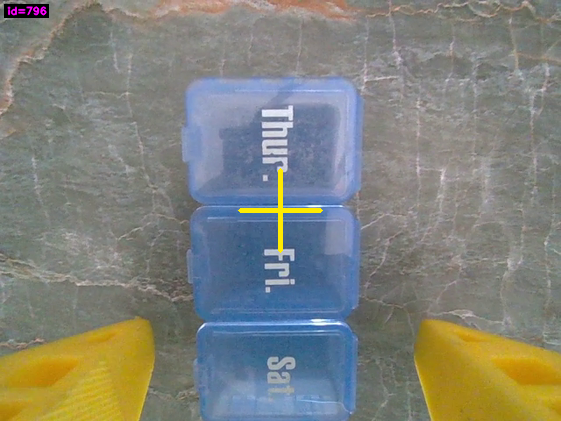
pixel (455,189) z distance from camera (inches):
4.0
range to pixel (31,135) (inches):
3.8
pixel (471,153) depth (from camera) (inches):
4.0
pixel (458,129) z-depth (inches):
3.9
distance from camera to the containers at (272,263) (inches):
3.4
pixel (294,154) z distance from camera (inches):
3.3
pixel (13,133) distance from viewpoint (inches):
3.8
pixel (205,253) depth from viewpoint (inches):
3.4
